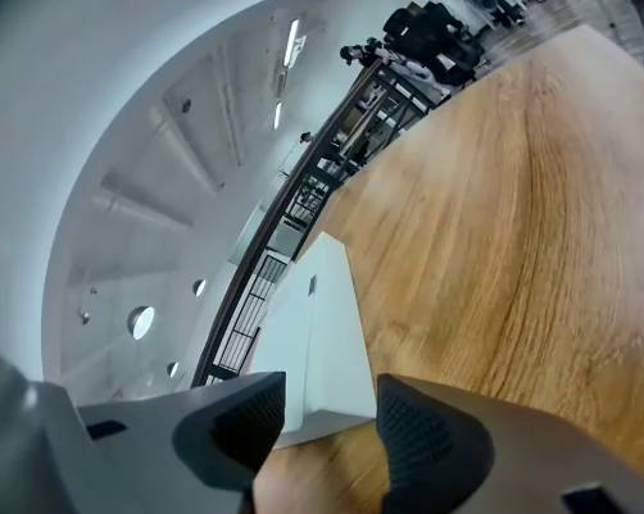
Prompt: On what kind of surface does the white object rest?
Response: The white object rests on a tabletop with a brown wood-grain finish.

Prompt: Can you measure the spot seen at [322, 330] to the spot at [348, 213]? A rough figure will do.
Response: 0.41 m

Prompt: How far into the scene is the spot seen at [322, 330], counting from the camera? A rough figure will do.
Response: 0.15 m

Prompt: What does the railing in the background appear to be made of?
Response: The railing appears to be made of dark metal, possibly with a wooden handrail.

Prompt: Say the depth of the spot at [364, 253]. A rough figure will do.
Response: 0.31 m

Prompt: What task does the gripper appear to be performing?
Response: Reaching for a white, box-like object

